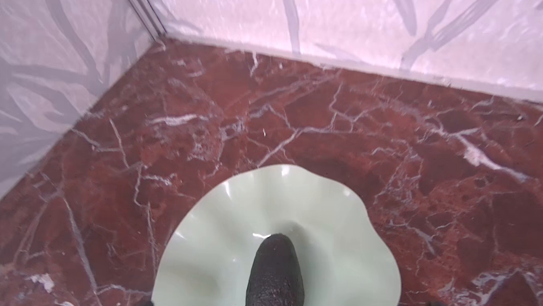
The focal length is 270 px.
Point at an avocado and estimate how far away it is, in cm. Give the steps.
Location: (275, 283)
Endpoints: (247, 287), (303, 291)
Span in the image = sqrt((303 - 247)**2 + (291 - 287)**2) = 56 px
Physical span ~ 5.3 cm
Distance from the camera = focal length * physical span / span in the image = 270 * 5.3 / 56 = 25.6 cm
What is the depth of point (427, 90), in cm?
39.6
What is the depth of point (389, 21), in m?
0.406
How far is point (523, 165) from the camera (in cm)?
31.2
